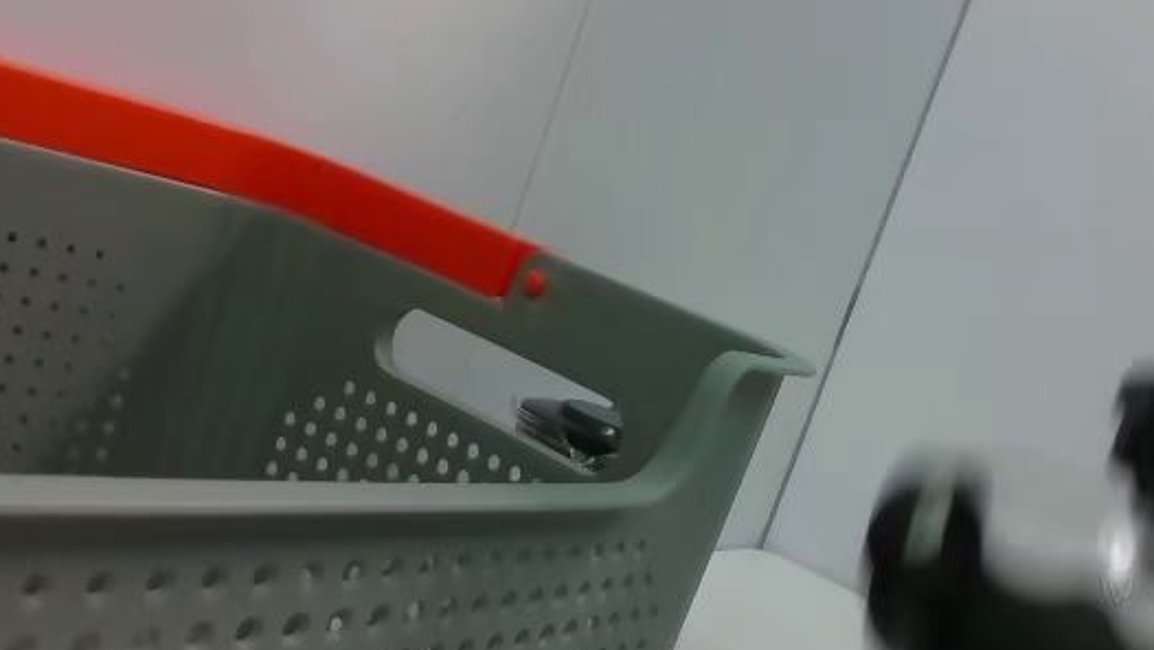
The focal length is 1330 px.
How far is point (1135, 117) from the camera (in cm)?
88.0
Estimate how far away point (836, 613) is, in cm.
89.5
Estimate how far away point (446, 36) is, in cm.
57.4
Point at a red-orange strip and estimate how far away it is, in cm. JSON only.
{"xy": [34, 108], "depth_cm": 43.0}
